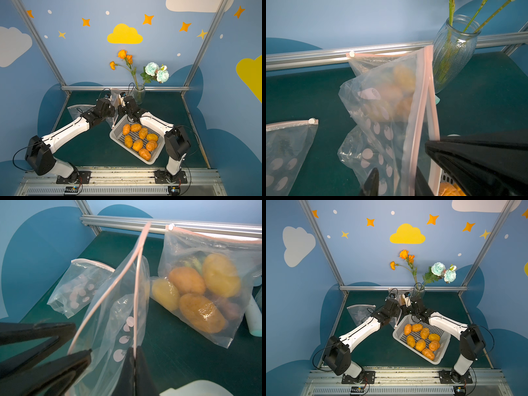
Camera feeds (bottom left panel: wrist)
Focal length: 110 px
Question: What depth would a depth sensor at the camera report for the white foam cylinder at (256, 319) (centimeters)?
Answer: 21

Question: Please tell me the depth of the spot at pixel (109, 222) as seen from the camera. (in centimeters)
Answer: 47

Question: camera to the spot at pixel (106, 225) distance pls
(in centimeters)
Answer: 49

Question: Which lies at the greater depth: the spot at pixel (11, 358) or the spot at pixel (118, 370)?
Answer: spot at pixel (118, 370)

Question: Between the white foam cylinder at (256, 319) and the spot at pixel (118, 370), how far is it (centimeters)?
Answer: 30

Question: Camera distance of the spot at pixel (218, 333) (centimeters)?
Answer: 21

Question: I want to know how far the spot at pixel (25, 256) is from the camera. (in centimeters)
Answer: 44

